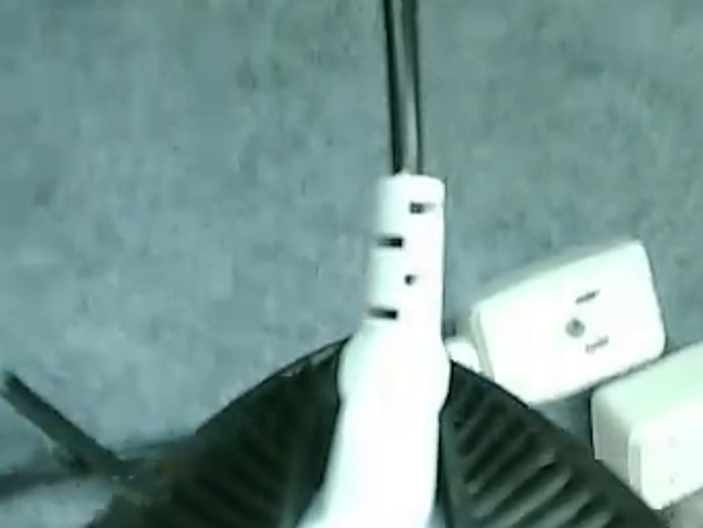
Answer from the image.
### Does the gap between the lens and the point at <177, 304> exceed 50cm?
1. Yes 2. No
2

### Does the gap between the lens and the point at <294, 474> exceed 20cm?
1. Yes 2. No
2

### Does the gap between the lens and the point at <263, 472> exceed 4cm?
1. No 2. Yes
2

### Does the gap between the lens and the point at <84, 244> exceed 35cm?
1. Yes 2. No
2

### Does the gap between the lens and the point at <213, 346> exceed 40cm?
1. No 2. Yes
1

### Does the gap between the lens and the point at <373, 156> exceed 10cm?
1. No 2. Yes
2

